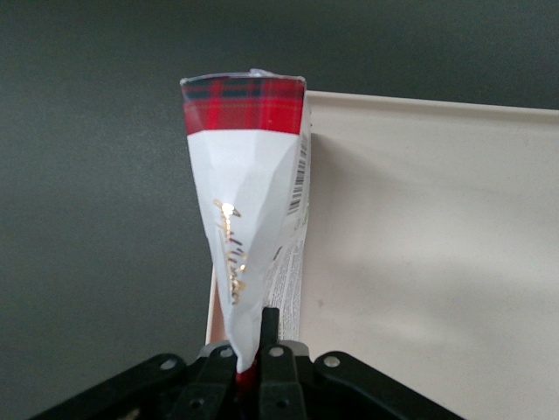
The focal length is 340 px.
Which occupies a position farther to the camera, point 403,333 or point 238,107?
point 403,333

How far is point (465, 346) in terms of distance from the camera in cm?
20.9

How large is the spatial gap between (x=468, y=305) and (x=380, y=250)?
0.209 feet

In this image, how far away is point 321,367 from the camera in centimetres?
10.6

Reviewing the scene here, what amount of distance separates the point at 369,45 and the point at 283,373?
0.656 ft

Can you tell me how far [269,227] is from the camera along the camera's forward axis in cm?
10.6

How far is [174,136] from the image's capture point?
0.225 m

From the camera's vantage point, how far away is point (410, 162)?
0.212m

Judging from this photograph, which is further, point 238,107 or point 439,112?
point 439,112

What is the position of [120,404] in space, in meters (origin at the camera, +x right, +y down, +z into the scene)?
(-0.044, 0.052, 0.091)

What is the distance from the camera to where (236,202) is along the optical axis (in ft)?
0.334

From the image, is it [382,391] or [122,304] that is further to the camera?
[122,304]

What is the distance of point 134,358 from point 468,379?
21.7cm

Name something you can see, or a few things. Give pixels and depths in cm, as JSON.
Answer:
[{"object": "tray", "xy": [436, 244], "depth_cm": 21.0}, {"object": "red cookie box", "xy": [249, 192], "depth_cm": 10.2}]

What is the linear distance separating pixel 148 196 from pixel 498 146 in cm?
22.5

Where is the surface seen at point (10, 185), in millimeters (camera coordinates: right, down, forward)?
(-190, -21, 235)

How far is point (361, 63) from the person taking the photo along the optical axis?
21.5cm

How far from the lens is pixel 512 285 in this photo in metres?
0.207
